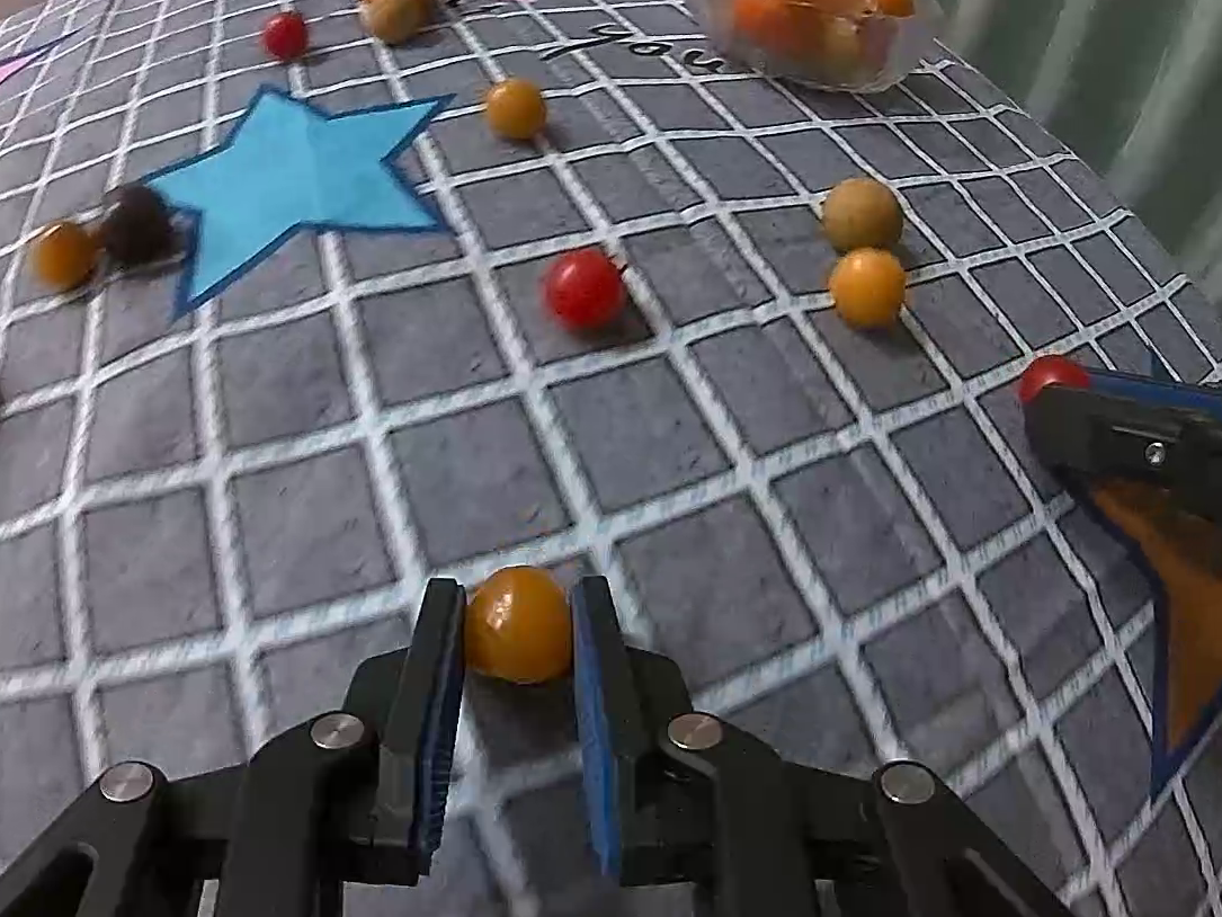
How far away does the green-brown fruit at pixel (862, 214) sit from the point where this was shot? 18.3 cm.
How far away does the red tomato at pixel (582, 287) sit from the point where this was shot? 16.8 cm.
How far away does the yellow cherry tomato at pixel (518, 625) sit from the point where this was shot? 11.1 cm.
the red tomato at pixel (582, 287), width 2.0 cm.
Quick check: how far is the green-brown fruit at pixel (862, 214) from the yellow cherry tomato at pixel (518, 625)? 15.7 cm.
